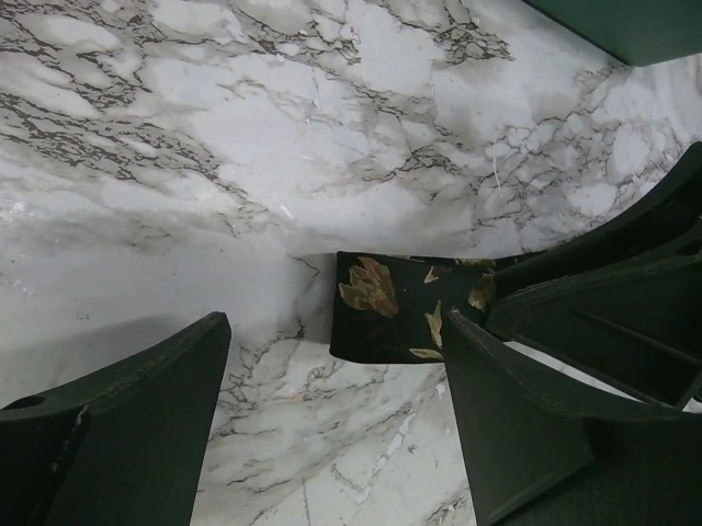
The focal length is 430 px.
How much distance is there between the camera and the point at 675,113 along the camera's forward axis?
421 mm

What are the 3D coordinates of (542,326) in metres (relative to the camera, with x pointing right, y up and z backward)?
(0.082, -0.025, -0.187)

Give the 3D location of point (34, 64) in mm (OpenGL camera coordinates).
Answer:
(-102, 65, -135)

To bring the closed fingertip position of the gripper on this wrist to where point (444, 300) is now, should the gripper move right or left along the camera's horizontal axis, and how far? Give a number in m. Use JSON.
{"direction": "right", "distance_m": 0.049}

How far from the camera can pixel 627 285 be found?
171mm

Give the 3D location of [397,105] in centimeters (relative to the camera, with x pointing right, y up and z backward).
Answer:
(2.2, 8.3, -22.0)

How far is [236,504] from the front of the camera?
18.1 centimetres

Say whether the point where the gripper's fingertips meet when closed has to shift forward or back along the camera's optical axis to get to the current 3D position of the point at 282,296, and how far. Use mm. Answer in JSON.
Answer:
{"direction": "forward", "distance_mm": 40}

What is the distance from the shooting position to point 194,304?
0.549ft

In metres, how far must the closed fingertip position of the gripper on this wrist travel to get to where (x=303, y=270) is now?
0.051

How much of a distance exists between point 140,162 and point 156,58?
0.127 ft

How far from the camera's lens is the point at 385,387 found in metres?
0.225

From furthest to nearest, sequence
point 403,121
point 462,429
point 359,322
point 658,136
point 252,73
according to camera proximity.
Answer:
point 658,136 → point 403,121 → point 359,322 → point 252,73 → point 462,429

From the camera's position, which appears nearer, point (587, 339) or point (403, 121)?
point (587, 339)

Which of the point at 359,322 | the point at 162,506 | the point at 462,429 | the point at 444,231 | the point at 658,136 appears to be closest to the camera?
the point at 162,506

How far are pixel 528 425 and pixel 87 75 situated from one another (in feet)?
0.549

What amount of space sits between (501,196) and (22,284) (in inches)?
9.72

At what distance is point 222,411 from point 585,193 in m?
0.303

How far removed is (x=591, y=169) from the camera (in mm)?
334

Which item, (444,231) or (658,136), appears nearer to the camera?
(444,231)

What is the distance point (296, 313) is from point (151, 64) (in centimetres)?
11.3

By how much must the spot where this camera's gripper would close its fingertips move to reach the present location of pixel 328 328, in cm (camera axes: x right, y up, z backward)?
(-0.6, -0.9, -5.4)

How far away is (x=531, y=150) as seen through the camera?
287 millimetres

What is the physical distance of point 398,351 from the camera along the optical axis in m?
0.201

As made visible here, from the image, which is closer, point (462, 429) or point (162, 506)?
point (162, 506)

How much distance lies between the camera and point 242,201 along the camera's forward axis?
17.6 cm

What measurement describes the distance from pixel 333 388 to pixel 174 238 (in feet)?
0.330
